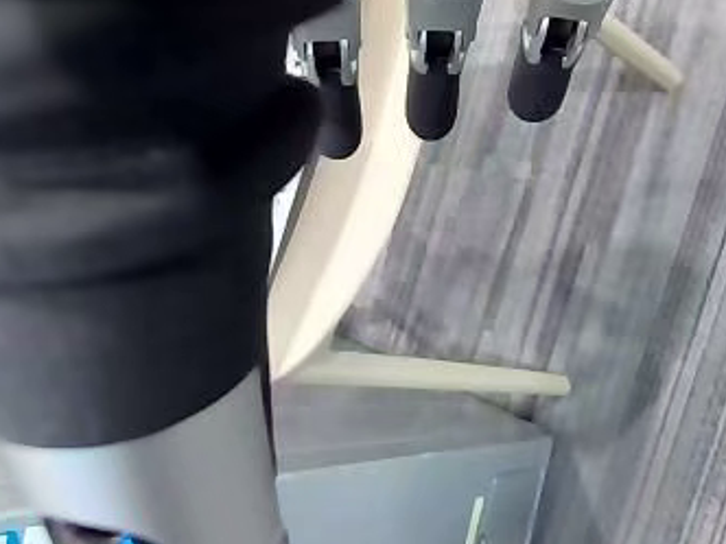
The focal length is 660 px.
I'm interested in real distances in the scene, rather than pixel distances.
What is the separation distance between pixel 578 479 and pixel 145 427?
0.735 m

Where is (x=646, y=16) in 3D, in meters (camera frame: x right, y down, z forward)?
(0.321, -0.291, 0.702)

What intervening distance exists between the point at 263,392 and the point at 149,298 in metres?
0.023

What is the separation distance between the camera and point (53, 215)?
52mm

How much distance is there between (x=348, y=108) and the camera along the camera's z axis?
159 mm

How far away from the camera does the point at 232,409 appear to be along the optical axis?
71mm

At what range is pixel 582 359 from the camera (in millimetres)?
728

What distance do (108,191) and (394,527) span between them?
0.548m

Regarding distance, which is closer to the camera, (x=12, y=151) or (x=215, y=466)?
(x=12, y=151)

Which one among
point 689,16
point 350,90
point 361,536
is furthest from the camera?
point 689,16

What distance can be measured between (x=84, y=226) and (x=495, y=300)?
796mm

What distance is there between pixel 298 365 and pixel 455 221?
0.494 meters

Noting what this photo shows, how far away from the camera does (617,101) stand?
0.720 meters

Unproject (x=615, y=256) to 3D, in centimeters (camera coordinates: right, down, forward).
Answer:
(28.0, -1.6, 70.9)

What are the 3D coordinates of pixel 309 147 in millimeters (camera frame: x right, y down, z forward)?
(-5, -12, 66)

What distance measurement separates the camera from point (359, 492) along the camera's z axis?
51.5 cm

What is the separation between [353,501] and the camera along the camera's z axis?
1.684 feet

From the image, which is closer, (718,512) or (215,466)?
(215,466)

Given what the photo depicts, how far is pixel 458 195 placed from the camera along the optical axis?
88.3 centimetres

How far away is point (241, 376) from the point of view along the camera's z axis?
0.070 m

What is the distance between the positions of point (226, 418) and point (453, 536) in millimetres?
601

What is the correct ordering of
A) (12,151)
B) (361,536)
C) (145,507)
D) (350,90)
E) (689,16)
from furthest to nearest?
(689,16), (361,536), (350,90), (145,507), (12,151)
